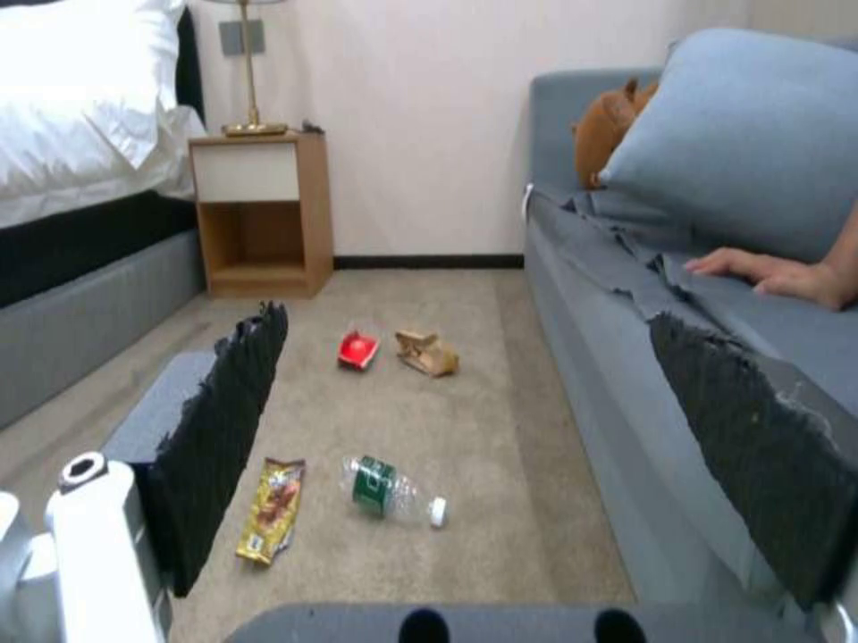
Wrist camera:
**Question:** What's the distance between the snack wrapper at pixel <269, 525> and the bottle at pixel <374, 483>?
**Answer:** 17.6 centimetres

